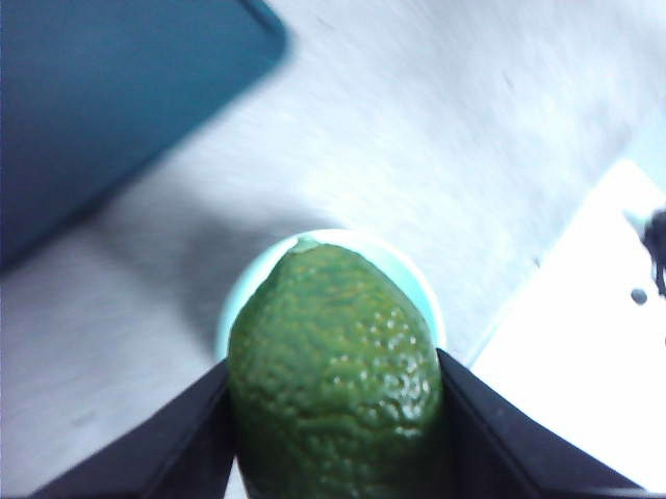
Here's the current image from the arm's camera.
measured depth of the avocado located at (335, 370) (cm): 9.5
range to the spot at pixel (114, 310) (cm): 26.0
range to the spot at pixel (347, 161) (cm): 32.9
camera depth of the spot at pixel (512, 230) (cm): 36.3
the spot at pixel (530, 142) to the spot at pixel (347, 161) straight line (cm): 16.4
